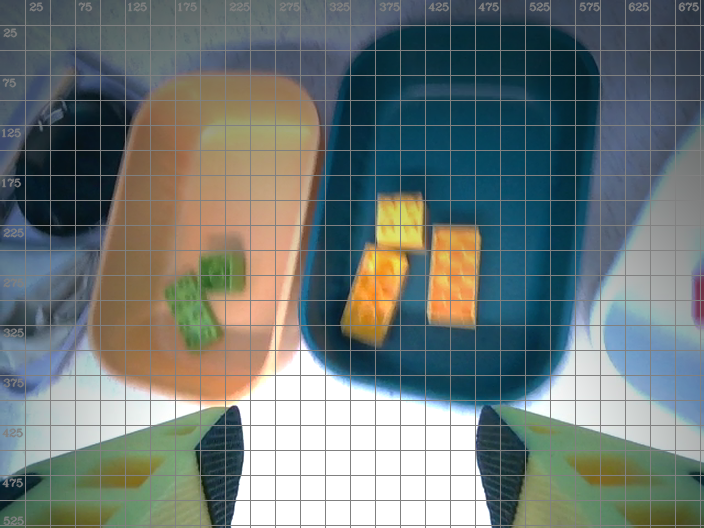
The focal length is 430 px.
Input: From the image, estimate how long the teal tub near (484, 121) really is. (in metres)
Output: Looks like 0.241 m.
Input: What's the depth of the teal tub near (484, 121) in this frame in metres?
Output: About 0.328 m from the camera.
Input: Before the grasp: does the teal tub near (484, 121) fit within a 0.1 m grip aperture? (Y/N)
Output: N
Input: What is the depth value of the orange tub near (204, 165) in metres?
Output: Maybe 0.391 m.
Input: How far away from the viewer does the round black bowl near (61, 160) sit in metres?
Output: The depth is 0.432 m.
